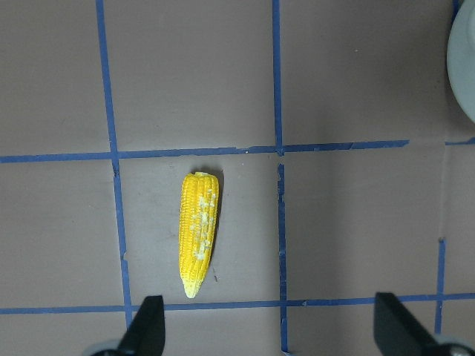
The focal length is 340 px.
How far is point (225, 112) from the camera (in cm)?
49.0
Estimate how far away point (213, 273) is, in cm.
52.7
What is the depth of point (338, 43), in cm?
47.4
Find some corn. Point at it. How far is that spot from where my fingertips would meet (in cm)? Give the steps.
Where the fingertips would meet: pixel (266, 302), depth ≈ 16.0 cm
Corn: pixel (198, 233), depth ≈ 47.3 cm
Ahead = object depth - fingertip depth = 47.3 - 16.0 = 31.3 cm
Right of the fingertips ≈ -6.9 cm
Down from the fingertips ≈ 1.8 cm
Distance = √(ahead² + right² + down²) = √(31.3² + (-6.9)² + 1.8²) = 32.1 cm
